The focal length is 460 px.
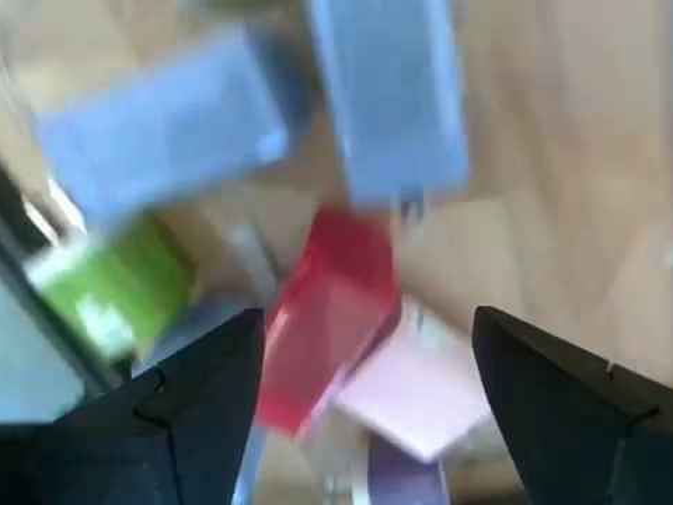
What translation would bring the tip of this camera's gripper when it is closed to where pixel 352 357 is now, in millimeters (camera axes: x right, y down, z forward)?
(-5, 13, 26)

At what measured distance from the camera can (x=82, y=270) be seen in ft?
0.427

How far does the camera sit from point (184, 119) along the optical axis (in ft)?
0.316

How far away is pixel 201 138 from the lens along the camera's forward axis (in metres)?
0.098

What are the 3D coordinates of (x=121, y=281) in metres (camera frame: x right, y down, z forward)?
(-0.064, 0.008, 0.133)

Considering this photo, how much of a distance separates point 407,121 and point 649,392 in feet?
0.203

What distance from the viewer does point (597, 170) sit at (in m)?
0.139

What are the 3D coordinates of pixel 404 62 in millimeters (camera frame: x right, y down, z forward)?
(13, -37, 88)

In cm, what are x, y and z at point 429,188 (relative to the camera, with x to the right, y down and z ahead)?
(2.0, -1.4, 9.8)

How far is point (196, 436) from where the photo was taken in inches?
2.65

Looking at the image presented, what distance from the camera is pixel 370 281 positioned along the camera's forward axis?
0.435 ft

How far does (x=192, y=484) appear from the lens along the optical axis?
0.066m

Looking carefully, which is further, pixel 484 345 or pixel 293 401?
pixel 293 401

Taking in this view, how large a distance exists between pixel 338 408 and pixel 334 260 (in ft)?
0.284

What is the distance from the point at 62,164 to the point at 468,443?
0.583 feet

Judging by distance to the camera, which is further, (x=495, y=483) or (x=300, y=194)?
(x=495, y=483)

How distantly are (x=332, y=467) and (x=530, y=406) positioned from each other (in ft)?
0.481

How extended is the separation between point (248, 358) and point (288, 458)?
0.445ft

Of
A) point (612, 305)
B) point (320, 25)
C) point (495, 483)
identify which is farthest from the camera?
point (495, 483)

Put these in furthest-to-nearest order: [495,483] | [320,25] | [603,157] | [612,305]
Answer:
[495,483]
[612,305]
[603,157]
[320,25]

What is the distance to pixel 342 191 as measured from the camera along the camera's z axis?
150mm

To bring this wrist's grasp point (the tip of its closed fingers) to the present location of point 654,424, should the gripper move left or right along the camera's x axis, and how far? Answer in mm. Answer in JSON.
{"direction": "right", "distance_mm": 31}

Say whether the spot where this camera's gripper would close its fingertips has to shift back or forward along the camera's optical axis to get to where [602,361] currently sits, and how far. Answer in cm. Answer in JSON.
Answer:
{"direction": "back", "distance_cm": 3.3}

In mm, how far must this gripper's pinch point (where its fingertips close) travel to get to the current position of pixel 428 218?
55

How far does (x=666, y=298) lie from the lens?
0.506 ft

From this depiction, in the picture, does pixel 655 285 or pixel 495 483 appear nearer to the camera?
pixel 655 285
